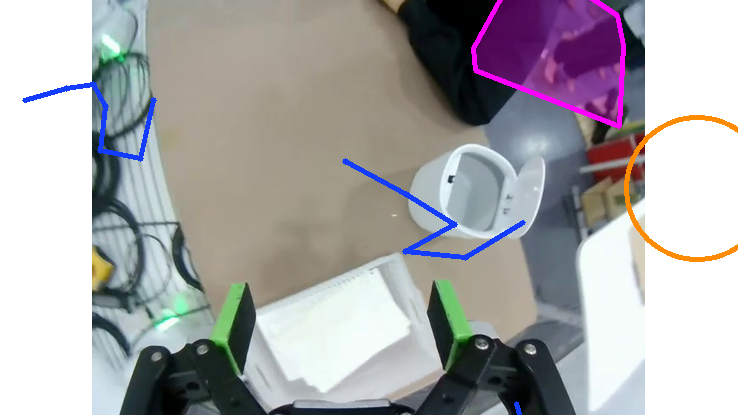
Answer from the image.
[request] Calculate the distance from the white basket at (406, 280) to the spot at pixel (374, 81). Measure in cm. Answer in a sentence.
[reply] A string stretched from the white basket at (406, 280) to the spot at pixel (374, 81) would measure 35.8cm.
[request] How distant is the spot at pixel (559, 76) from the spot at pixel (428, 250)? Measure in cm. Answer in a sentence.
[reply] Going straight from the spot at pixel (428, 250) to the spot at pixel (559, 76) covers 200.4cm.
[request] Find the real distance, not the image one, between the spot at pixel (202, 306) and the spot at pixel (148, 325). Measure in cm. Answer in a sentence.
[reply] A straight line from the spot at pixel (202, 306) to the spot at pixel (148, 325) would be 15.7cm long.
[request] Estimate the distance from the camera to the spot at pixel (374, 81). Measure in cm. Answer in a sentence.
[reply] From the look of it, the spot at pixel (374, 81) is 54.8cm from the camera.
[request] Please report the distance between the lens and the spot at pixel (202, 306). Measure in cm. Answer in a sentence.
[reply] The spot at pixel (202, 306) has a depth from the camera of 58.5cm.
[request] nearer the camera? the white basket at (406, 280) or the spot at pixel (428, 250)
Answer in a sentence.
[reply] Looking at the white basket at (406, 280) and the spot at pixel (428, 250), what sits nearer the lens is the white basket at (406, 280).
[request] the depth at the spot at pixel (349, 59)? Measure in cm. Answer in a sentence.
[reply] The camera is separated from the spot at pixel (349, 59) by 54.0cm.
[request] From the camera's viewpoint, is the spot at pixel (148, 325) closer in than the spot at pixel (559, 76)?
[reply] yes
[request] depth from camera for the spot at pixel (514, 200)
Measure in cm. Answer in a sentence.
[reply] Along the camera's viewing axis, the spot at pixel (514, 200) is 44.0cm out.
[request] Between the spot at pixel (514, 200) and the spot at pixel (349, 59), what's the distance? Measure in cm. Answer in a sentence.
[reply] The Euclidean distance from the spot at pixel (514, 200) to the spot at pixel (349, 59) measures 38.4cm.
